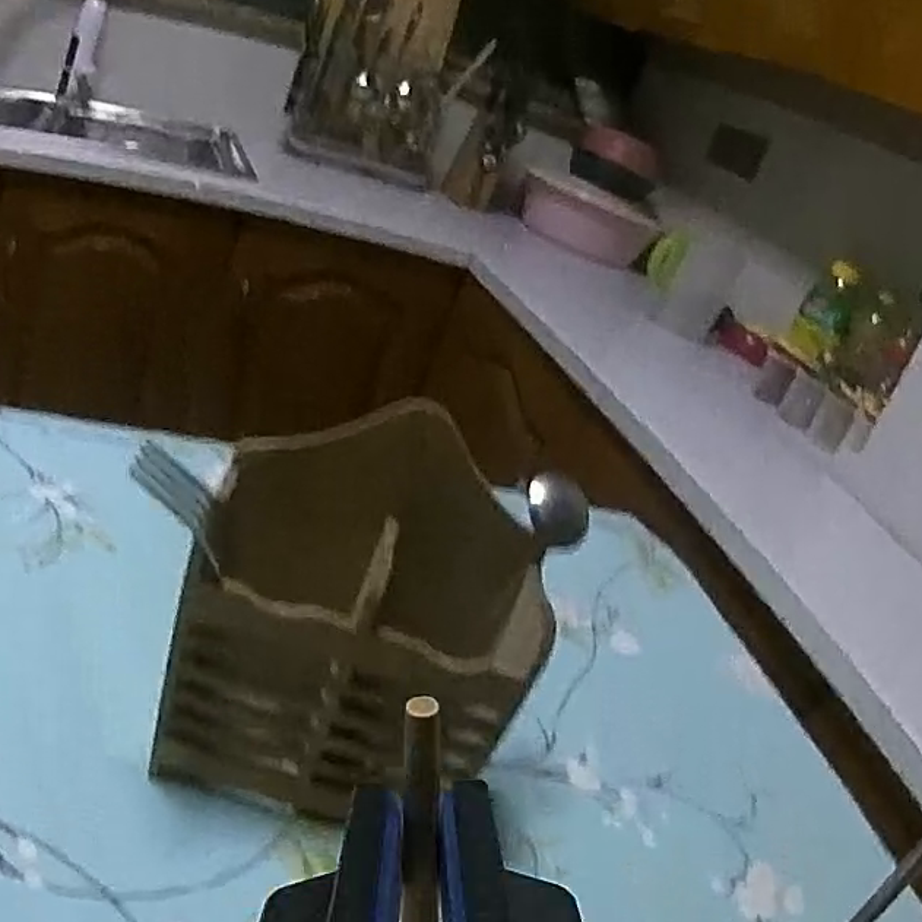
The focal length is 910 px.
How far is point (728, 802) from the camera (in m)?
0.527
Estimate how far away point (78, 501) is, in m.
0.541
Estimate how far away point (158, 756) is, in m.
0.392
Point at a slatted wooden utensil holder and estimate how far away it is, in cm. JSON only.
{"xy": [367, 580], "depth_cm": 36.6}
